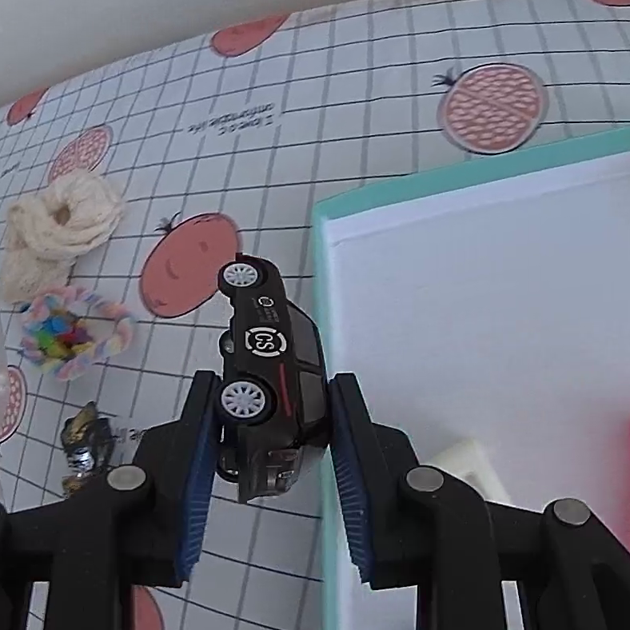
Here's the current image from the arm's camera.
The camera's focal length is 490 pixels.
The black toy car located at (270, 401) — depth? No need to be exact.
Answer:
4 inches
